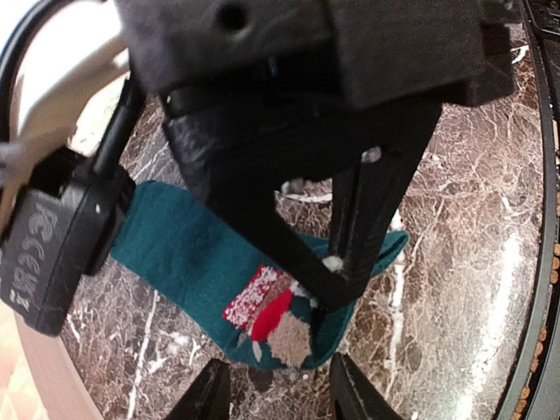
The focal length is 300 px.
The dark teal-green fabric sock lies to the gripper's left.
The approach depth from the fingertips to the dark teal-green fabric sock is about 137 mm.
